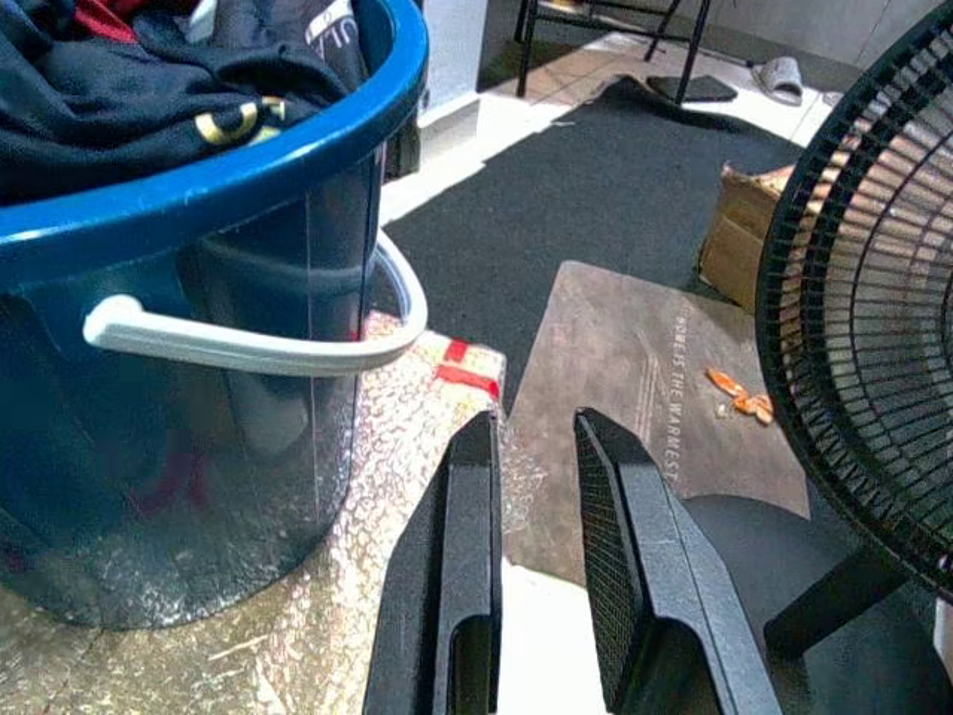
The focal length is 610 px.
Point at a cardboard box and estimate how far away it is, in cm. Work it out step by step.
Pixel: (730, 259)
Edges: (723, 294), (755, 176)
Apparent size = √((755 − 723)² + (294 − 176)²) = 122 px
Real size ≈ 19.0 cm
Distance from the camera = focal length × real size / apparent size = 610 × 19.0 / 122 = 95.0 cm
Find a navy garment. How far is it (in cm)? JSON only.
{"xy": [97, 112], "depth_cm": 17.4}
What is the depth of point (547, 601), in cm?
61.6
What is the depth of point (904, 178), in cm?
30.6
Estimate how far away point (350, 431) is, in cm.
35.9
